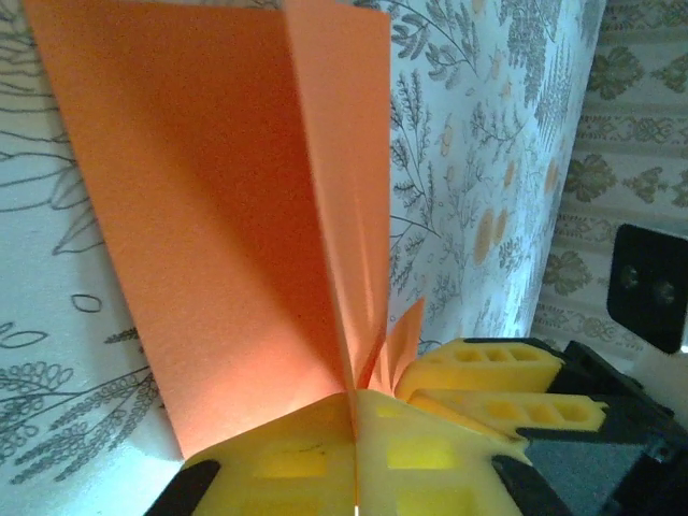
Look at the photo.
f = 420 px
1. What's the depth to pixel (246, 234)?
102 mm
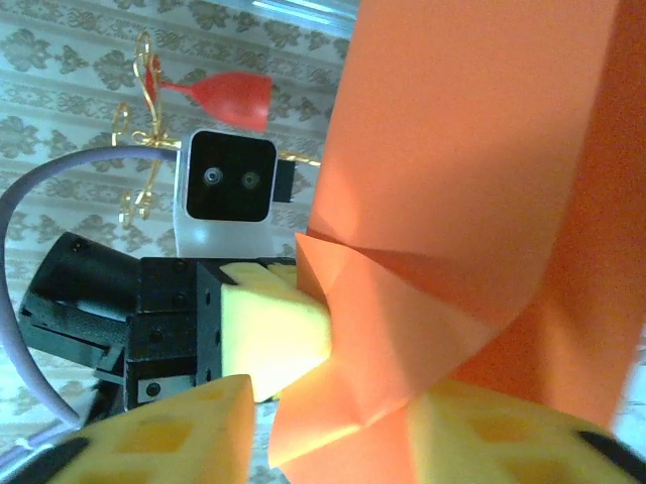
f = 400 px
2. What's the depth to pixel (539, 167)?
76 mm
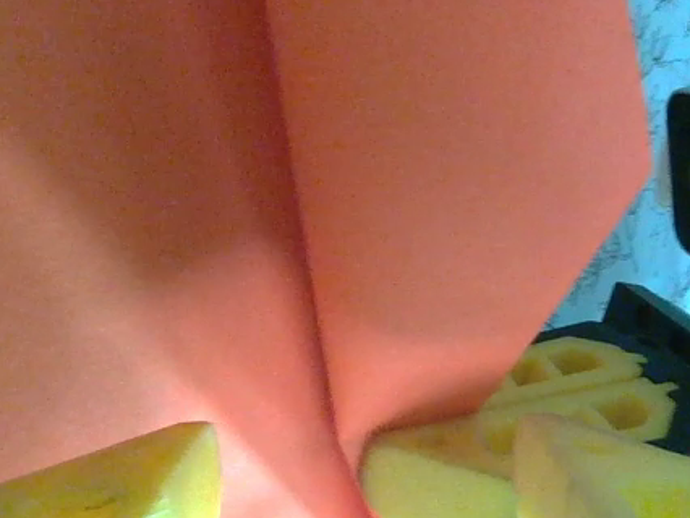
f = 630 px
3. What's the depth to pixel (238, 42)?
97 mm
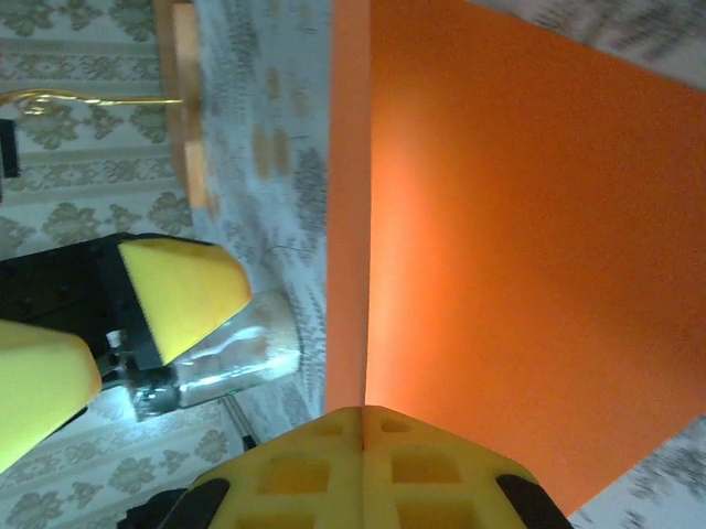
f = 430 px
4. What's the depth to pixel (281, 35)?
234 mm
